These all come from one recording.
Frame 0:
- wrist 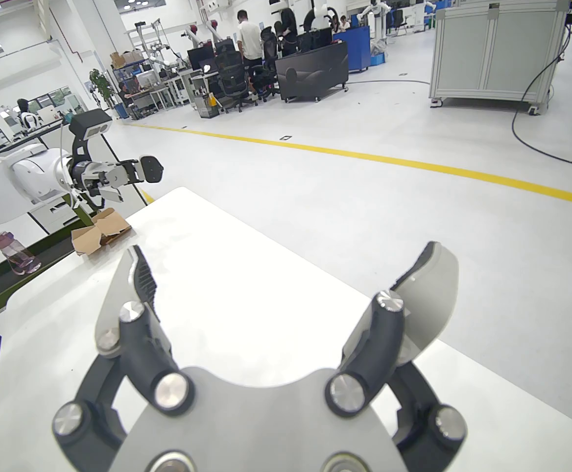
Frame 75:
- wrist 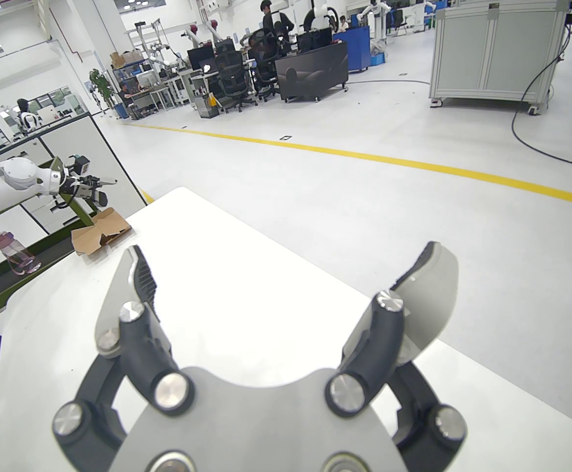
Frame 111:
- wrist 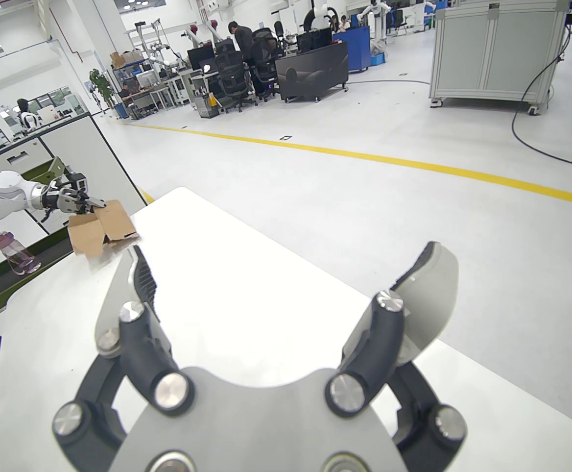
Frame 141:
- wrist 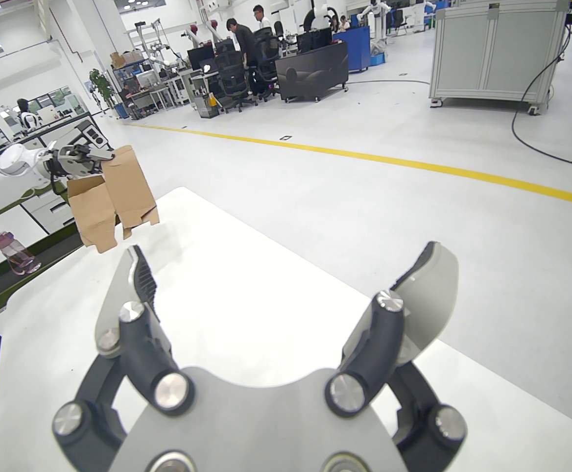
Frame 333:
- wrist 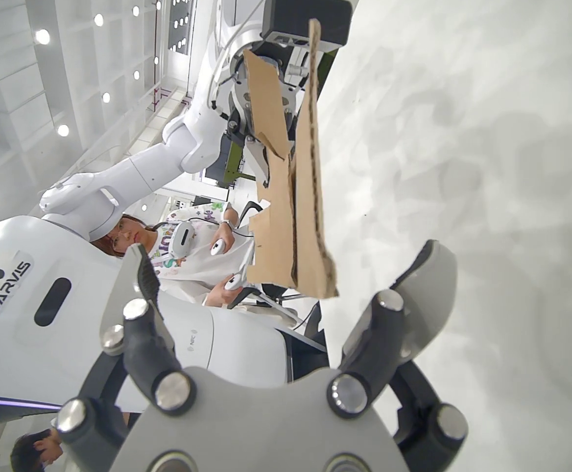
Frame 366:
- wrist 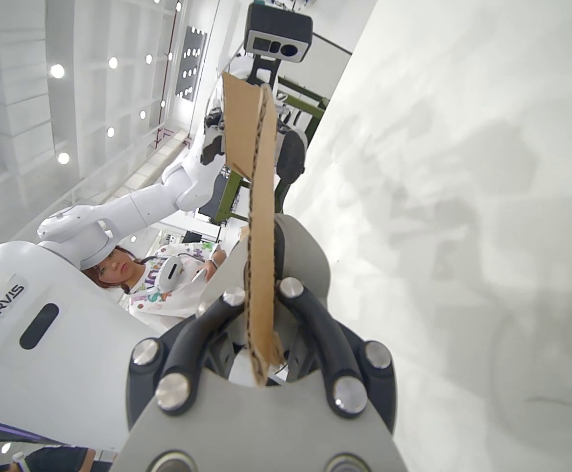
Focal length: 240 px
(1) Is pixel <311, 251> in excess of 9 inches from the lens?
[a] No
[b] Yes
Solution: [a] No
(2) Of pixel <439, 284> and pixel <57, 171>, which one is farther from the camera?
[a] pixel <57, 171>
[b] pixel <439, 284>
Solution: [a] pixel <57, 171>
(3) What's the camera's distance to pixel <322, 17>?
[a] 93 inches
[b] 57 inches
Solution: [a] 93 inches
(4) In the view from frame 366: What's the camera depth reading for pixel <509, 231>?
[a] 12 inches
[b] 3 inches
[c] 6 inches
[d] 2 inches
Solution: [c] 6 inches
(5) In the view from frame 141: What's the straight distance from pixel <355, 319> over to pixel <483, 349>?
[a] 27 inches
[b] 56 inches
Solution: [a] 27 inches
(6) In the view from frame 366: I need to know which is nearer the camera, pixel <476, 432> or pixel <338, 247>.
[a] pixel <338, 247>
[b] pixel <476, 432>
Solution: [b] pixel <476, 432>
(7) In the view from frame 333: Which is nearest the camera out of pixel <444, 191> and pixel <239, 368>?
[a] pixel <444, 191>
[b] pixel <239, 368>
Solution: [a] pixel <444, 191>
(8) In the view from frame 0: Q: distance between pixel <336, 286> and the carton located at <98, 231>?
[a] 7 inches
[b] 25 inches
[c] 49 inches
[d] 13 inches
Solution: [b] 25 inches
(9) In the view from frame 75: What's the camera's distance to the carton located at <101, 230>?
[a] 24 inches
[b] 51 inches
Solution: [a] 24 inches
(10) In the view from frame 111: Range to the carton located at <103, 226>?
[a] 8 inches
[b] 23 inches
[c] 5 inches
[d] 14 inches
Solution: [b] 23 inches
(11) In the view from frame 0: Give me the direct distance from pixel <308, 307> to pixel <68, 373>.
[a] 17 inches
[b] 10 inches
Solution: [a] 17 inches
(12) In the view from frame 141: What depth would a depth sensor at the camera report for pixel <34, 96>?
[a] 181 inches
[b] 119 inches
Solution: [b] 119 inches
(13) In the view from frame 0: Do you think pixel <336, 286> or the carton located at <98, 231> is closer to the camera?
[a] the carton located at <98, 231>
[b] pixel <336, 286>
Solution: [b] pixel <336, 286>
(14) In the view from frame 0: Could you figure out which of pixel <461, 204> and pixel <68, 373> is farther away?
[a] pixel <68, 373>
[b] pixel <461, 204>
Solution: [b] pixel <461, 204>
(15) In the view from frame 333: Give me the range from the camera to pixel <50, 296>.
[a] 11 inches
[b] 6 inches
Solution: [a] 11 inches
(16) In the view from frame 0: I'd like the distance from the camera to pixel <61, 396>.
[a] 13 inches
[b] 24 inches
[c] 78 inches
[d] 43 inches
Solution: [a] 13 inches
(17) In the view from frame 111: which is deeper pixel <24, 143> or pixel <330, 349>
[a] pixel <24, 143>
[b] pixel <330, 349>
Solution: [a] pixel <24, 143>
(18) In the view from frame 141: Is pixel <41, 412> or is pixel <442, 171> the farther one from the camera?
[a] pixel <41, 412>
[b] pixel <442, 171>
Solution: [b] pixel <442, 171>
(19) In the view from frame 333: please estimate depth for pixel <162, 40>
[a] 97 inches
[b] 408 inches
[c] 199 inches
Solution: [c] 199 inches
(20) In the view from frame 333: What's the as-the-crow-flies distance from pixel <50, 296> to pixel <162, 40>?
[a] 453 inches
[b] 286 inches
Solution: [b] 286 inches
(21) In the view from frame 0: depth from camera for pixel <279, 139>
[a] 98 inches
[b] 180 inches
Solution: [a] 98 inches
